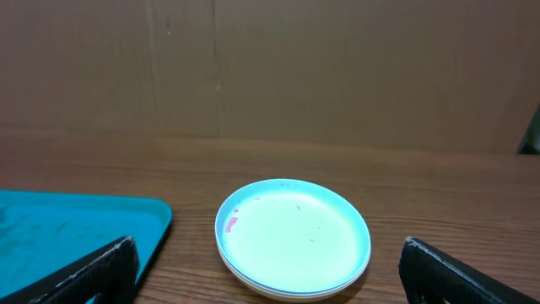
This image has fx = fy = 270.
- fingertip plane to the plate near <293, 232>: 0.205 m
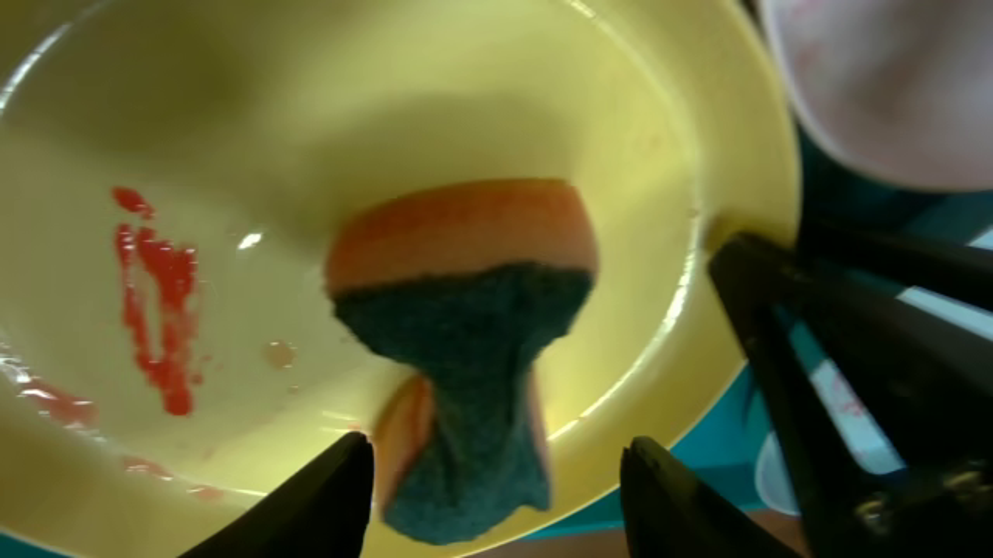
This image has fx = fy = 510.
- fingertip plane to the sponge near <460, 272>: 0.012 m
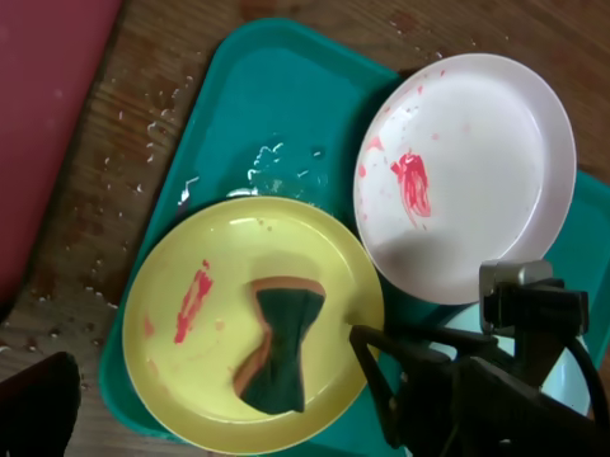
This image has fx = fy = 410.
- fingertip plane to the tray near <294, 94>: 0.238 m
